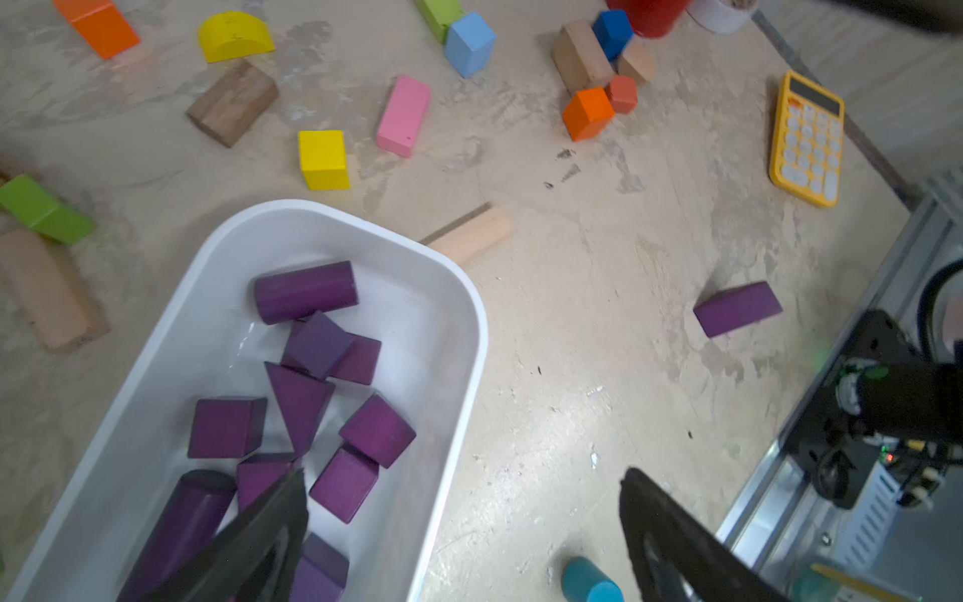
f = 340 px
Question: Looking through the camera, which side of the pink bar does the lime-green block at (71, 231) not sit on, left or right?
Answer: right

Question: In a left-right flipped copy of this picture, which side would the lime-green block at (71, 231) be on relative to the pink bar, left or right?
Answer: right

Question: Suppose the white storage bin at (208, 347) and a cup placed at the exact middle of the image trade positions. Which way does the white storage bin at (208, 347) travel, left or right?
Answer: right

